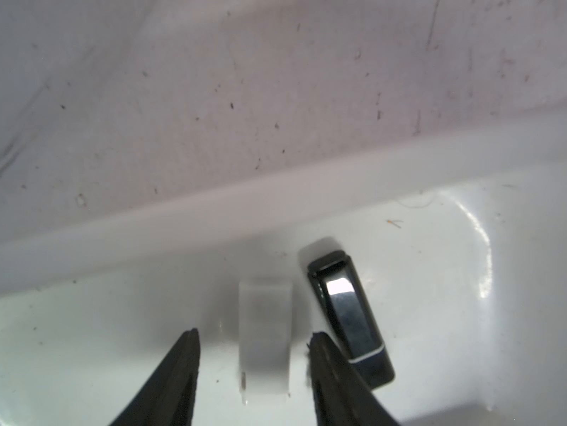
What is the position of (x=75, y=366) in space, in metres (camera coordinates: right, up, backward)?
(-0.090, -0.063, -0.095)

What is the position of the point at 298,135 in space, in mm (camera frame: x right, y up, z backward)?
(5, 27, -91)

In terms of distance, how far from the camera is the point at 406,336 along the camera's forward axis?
110 mm

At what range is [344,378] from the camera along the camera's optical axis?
7.3 cm

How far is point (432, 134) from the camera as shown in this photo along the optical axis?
0.097 m

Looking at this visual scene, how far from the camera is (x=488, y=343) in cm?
11.5

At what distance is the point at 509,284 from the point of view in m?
0.110

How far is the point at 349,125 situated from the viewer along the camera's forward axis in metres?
0.093

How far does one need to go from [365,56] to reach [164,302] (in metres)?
0.118

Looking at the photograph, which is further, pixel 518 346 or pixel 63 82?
pixel 518 346

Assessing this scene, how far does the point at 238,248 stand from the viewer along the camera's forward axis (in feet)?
0.308

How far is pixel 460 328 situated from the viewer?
4.42 inches

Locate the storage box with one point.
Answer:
(180, 224)

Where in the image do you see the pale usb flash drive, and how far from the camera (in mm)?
(265, 328), 96 mm

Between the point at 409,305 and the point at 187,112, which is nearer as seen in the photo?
the point at 187,112

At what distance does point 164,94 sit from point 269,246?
0.217 ft

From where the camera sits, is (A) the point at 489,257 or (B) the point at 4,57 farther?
(A) the point at 489,257

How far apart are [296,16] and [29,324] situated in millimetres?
154

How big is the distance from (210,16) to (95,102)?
0.050 metres
